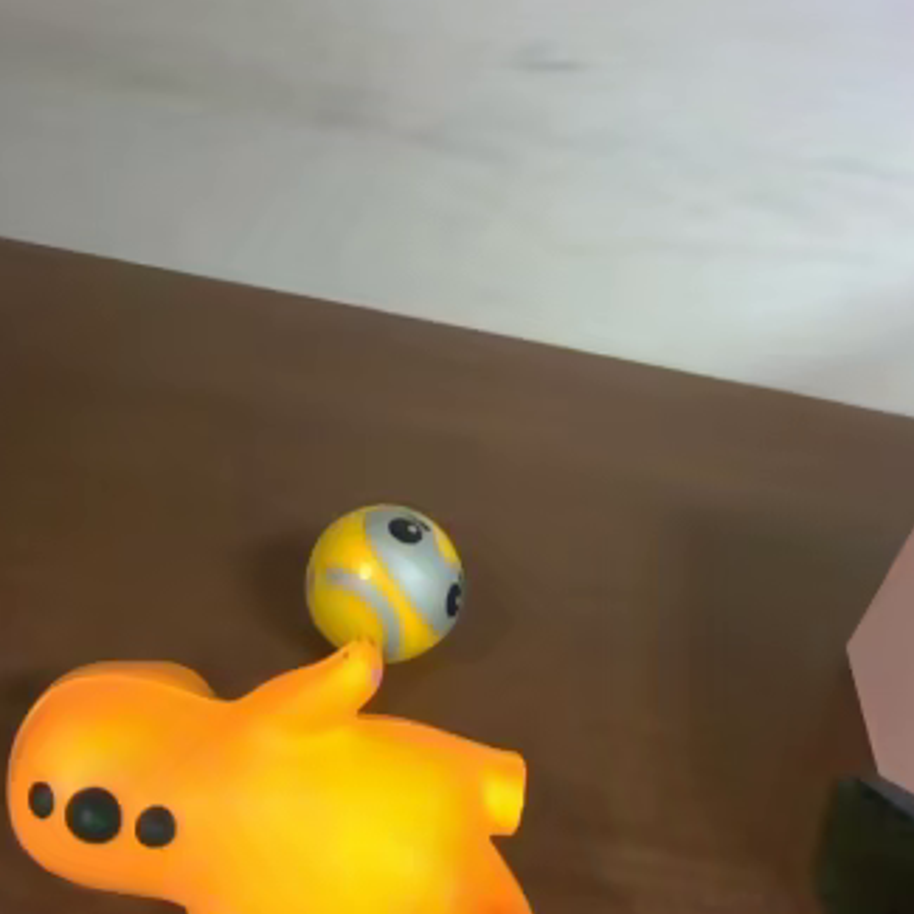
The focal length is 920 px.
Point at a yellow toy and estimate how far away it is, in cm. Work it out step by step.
Pixel: (296, 814)
Opposite edges: (27, 849), (520, 807)
Apparent size = sqrt((520 - 27)^2 + (849 - 807)^2) = 495 px
True size: about 12.4 cm
Depth = focal length * true size / apparent size = 920 * 12.4 / 495 = 23.0 cm
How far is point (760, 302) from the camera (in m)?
0.576
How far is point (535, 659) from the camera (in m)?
0.361
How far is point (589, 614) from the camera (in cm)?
38.9
